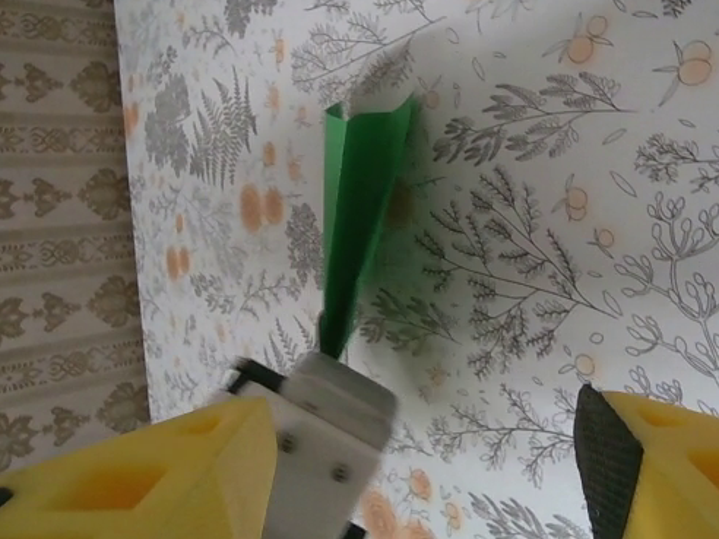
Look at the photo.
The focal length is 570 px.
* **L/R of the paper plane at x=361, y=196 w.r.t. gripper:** left
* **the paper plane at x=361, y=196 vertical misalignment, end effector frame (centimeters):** down: 6.2
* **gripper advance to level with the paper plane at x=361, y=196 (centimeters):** 22.5
